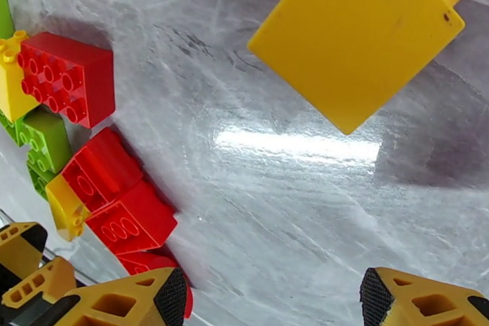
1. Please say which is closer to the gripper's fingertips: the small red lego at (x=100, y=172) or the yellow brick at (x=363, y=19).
The yellow brick.
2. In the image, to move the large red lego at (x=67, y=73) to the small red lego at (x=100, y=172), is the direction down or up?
Down.
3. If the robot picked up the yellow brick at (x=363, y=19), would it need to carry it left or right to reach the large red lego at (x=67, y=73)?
Left.
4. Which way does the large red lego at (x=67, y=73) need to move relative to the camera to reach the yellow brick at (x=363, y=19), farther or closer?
Closer.
